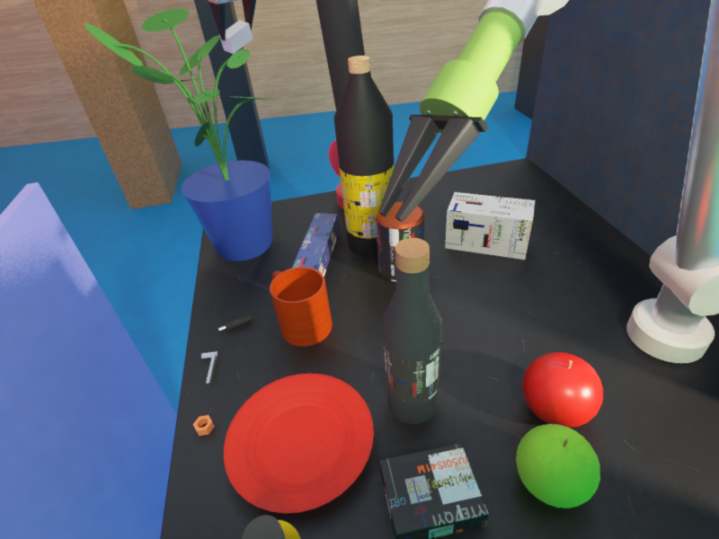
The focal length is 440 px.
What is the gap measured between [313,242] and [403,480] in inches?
16.64

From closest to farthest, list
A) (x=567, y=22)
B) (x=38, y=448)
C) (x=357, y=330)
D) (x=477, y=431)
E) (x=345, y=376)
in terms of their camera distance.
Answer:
1. (x=477, y=431)
2. (x=345, y=376)
3. (x=357, y=330)
4. (x=38, y=448)
5. (x=567, y=22)

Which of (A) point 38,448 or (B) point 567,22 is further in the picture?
(B) point 567,22

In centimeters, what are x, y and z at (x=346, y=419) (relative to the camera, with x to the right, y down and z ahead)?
(-1.5, 17.4, 50.7)

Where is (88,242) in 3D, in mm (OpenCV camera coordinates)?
(-1517, -153, 2440)

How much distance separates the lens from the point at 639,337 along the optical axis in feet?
1.82

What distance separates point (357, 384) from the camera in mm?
555

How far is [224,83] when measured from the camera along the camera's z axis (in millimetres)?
2439

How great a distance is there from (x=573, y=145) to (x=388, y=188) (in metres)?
0.59

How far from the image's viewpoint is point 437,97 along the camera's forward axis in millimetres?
406

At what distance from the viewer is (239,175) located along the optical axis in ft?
2.45

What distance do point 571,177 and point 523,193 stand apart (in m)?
0.10

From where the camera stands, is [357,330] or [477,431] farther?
[357,330]

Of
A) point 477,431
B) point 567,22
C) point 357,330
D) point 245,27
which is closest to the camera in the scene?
point 477,431

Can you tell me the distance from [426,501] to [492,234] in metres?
0.44

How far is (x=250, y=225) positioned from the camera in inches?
28.93

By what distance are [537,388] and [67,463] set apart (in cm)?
78.7

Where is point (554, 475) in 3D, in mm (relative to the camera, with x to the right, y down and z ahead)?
(174, 185, 391)

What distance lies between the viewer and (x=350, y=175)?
673mm

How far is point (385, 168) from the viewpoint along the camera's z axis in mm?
667

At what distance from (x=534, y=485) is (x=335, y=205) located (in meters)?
0.64

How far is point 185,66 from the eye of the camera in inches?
26.79

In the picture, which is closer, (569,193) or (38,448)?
(38,448)
